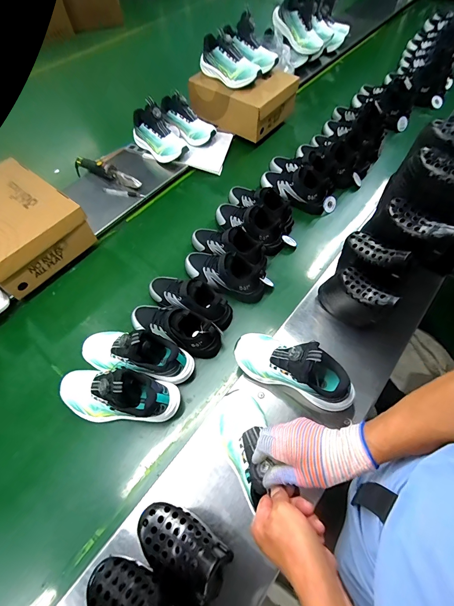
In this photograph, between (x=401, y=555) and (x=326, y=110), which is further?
(x=326, y=110)

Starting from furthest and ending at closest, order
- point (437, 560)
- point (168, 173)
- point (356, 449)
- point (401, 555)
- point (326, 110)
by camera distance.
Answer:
1. point (326, 110)
2. point (168, 173)
3. point (356, 449)
4. point (401, 555)
5. point (437, 560)

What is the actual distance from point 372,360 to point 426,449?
300 mm

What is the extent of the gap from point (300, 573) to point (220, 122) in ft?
3.951

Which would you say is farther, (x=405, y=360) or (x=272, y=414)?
(x=405, y=360)

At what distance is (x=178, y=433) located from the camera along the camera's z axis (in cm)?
59.2

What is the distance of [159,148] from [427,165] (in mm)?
742

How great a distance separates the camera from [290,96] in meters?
1.012

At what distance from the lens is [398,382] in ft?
4.045

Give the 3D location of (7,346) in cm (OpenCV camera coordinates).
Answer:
(-54.5, 10.8, 73.7)

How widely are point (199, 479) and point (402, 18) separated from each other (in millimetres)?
2478

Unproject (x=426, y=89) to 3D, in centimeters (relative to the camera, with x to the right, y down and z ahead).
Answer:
(73.0, -78.2, 108.8)

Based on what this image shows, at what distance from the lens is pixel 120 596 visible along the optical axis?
34.5cm

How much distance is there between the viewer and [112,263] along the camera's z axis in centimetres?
81.1

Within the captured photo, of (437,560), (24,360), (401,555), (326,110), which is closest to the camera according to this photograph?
(437,560)

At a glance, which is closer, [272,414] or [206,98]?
[272,414]

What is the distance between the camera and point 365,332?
2.123 ft

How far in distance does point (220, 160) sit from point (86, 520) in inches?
39.18

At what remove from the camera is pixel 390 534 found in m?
0.294

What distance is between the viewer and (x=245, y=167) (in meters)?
1.023

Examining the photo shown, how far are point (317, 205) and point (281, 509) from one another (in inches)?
29.80

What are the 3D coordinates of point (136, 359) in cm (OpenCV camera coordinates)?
(-17.4, 11.0, 57.4)

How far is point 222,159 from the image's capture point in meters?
0.983
